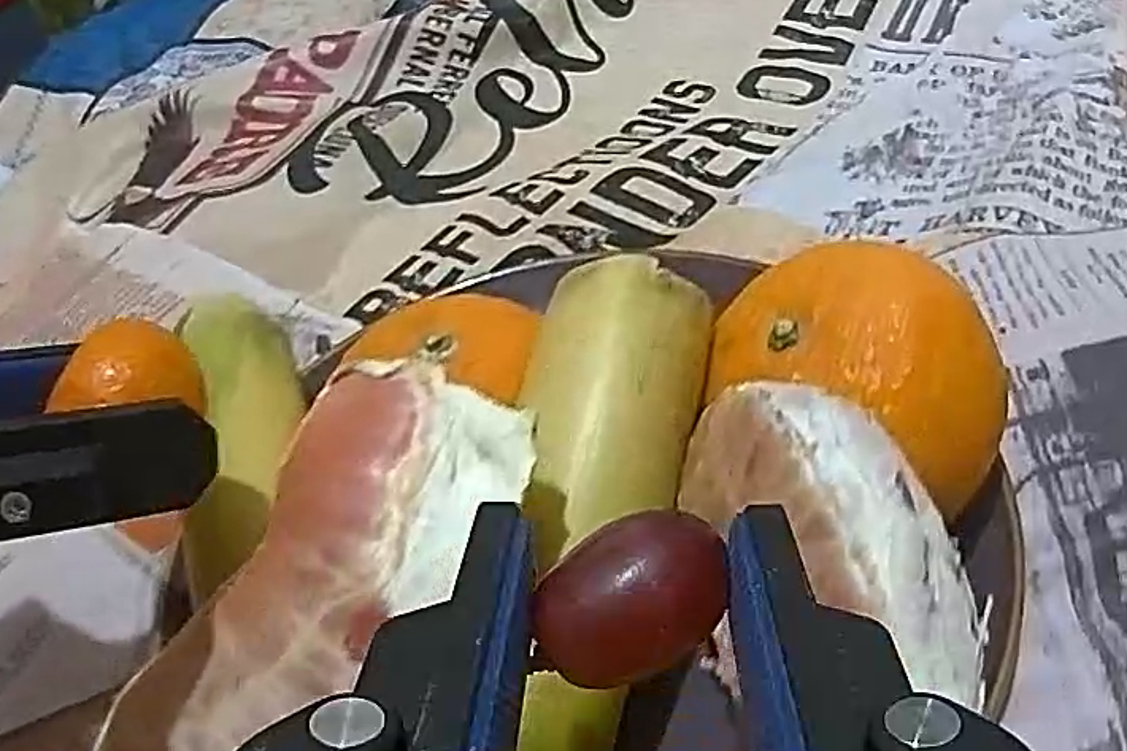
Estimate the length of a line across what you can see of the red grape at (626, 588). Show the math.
Physical span ≈ 1.9 cm
Edges: (605, 524), (655, 673)
Span in pixels = √((655 - 605)² + (673 - 524)²) = 157 px
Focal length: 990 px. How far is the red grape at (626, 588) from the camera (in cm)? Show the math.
Depth = focal length × physical span / span in pixels = 990 × 1.9 / 157 = 12.0 cm
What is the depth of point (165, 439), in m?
0.145
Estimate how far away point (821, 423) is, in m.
0.151
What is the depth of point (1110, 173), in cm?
30.8
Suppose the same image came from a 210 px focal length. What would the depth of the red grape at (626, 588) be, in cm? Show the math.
Depth = focal length × physical span / span in pixels = 210 × 1.9 / 157 = 2.5 cm
